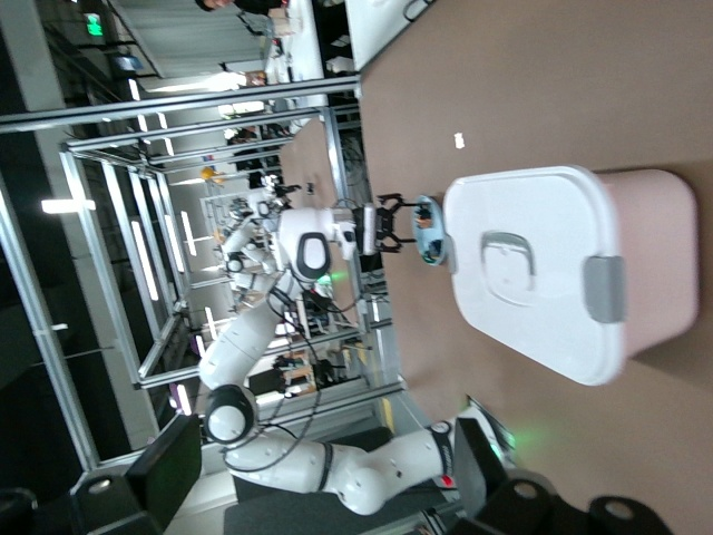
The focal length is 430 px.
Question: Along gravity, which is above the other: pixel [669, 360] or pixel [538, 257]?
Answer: Pixel [538, 257].

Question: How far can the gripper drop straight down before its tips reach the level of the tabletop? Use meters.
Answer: 0.446 meters.

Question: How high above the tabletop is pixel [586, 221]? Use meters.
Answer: 0.154 meters.

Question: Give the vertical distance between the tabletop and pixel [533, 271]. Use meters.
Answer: 0.154 meters.

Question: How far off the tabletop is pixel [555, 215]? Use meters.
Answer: 0.155 meters.

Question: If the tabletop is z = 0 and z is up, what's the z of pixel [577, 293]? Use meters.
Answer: 0.153 meters.

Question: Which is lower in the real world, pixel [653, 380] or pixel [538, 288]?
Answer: Pixel [653, 380].

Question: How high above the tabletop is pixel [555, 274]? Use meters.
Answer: 0.154 meters.

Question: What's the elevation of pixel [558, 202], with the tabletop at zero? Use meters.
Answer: 0.155 meters.

